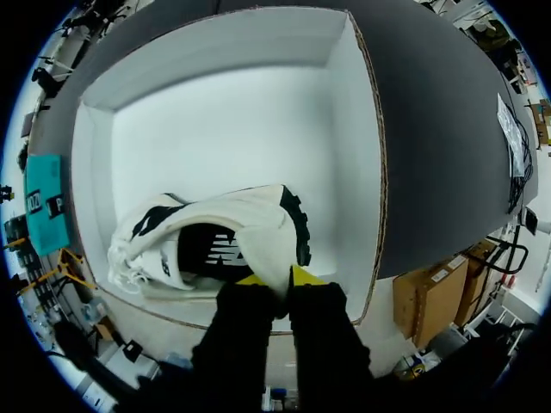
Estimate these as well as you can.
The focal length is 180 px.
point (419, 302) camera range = 76.8cm
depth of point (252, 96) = 19.6cm
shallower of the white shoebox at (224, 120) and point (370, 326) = the white shoebox at (224, 120)
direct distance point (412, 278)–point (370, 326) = 62.1cm
